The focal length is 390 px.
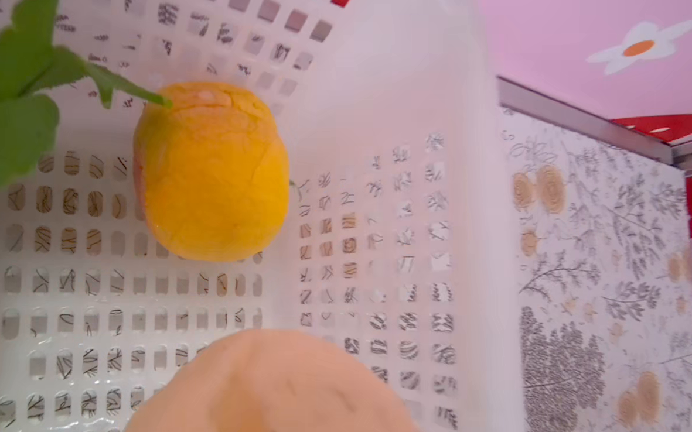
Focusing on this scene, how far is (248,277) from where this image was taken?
190 millimetres

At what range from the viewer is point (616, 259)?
1.362ft

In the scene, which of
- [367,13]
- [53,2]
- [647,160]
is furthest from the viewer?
[647,160]

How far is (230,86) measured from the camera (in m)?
0.151

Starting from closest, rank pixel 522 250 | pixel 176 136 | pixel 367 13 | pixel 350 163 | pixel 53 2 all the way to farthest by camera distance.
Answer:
pixel 53 2, pixel 176 136, pixel 367 13, pixel 350 163, pixel 522 250

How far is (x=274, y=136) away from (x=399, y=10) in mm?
58

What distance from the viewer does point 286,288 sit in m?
0.194

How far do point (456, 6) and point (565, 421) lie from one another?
31.9 centimetres

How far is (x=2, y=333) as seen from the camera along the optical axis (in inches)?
5.10

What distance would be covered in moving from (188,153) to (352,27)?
0.240ft

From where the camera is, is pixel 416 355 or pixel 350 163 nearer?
pixel 416 355

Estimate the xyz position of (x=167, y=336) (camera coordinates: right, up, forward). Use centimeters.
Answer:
(-8.1, -5.1, 16.3)

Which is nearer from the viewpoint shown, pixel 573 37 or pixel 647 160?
pixel 573 37

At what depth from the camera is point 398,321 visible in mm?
152

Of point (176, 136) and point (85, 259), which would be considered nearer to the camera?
point (176, 136)

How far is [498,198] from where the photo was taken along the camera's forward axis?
14.5 cm

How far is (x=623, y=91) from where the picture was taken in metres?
0.431

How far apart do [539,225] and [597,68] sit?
0.456 ft

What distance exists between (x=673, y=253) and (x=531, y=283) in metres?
0.252

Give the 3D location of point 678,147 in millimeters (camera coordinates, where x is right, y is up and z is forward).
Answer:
(394, 70, 567)

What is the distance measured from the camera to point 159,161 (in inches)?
5.05

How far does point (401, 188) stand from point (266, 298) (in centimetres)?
8.5

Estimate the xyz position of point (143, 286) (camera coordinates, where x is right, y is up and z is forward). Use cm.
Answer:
(-9.2, -3.0, 16.3)
